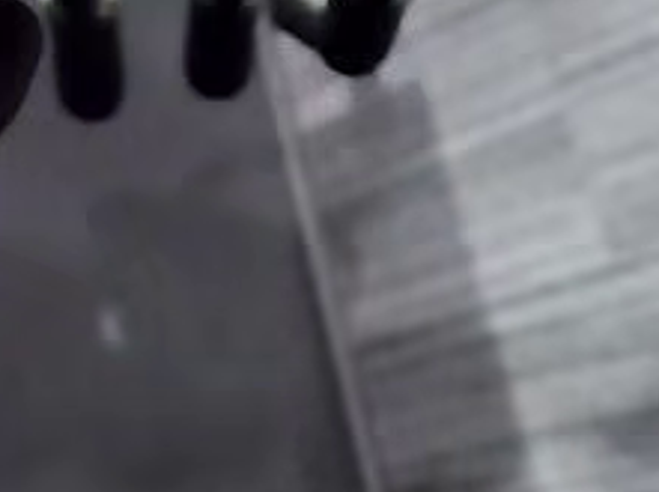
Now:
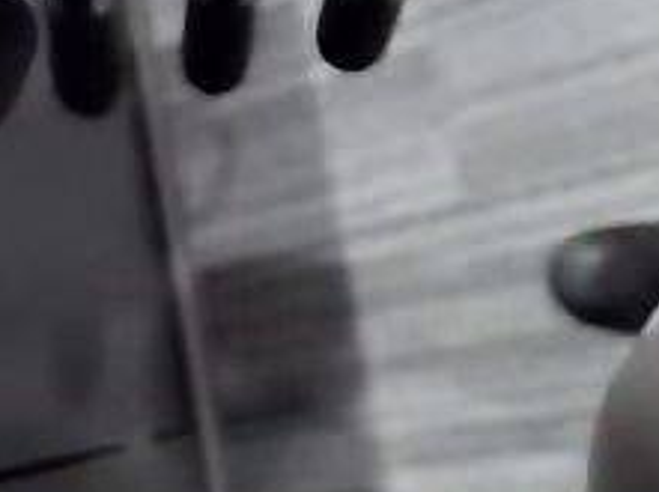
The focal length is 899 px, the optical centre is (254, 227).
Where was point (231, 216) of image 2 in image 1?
[364, 295]
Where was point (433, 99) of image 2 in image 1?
[571, 164]
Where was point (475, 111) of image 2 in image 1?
[619, 171]
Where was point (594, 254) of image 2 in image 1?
out of view
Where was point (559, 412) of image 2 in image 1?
out of view
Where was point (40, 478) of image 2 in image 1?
out of view
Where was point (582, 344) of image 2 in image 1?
out of view
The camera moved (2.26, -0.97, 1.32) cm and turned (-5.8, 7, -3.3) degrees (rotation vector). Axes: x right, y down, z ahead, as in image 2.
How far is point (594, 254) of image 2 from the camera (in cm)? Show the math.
Same point in image 1: out of view, so can't triangulate
Depth ≈ 54.8 cm
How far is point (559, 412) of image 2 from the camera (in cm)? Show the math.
Same point in image 1: out of view, so can't triangulate
Depth ≈ 56.9 cm
